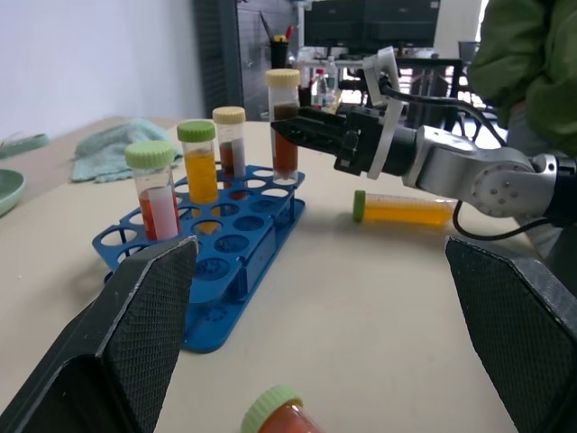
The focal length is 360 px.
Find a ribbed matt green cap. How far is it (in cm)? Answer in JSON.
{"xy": [196, 131], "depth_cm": 31.0}
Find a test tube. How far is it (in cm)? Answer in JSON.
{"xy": [149, 158], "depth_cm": 25.0}
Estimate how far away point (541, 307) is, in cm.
6.4
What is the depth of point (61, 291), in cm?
29.5
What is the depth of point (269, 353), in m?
0.240
